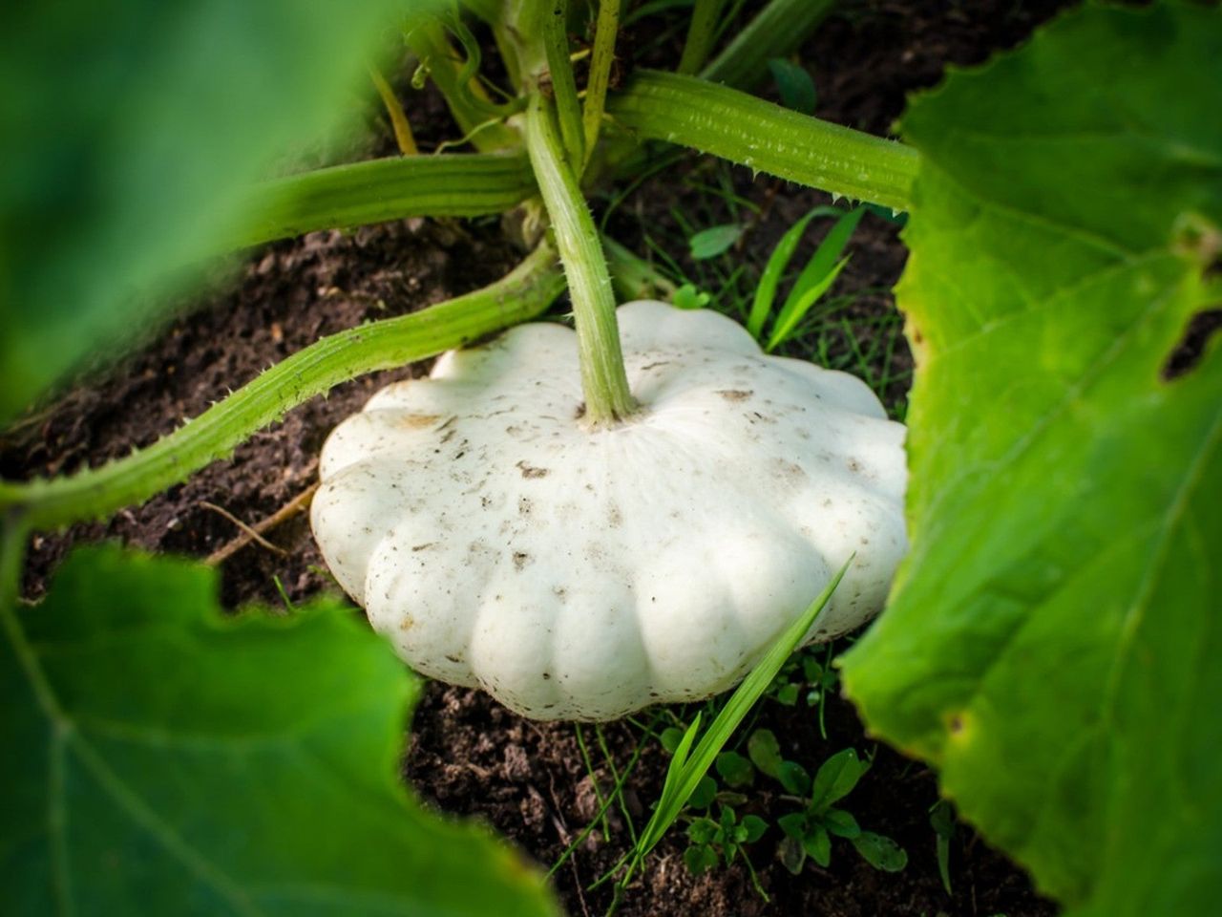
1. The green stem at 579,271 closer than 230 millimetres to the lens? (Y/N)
N
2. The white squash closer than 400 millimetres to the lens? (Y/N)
N
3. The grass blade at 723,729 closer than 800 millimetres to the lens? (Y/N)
Y
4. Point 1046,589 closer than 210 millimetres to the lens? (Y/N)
N
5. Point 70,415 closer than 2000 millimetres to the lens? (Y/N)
Y
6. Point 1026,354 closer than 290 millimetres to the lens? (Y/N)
N
